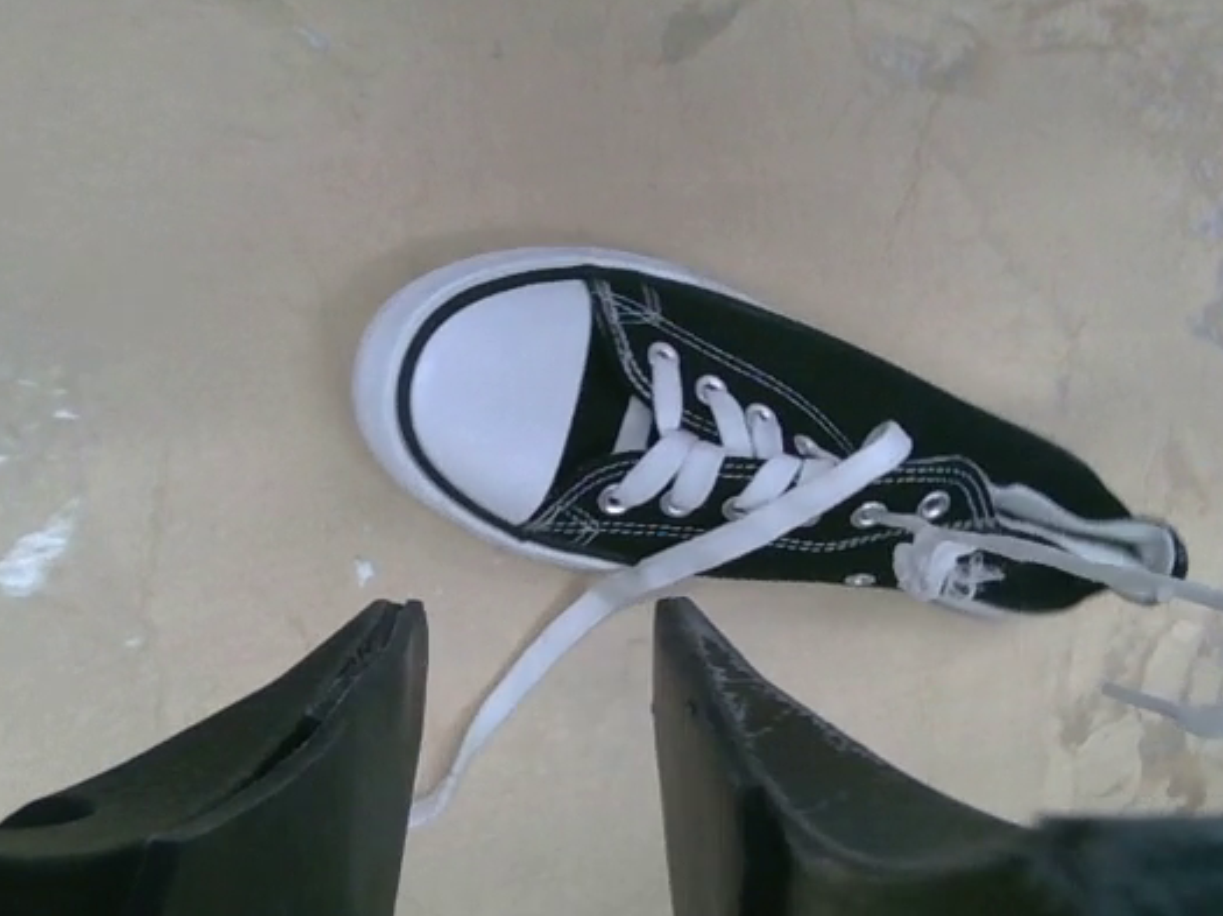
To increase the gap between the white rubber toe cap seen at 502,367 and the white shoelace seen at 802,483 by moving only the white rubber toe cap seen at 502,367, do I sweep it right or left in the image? left
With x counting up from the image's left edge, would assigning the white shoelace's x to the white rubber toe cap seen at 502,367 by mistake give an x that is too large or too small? too large
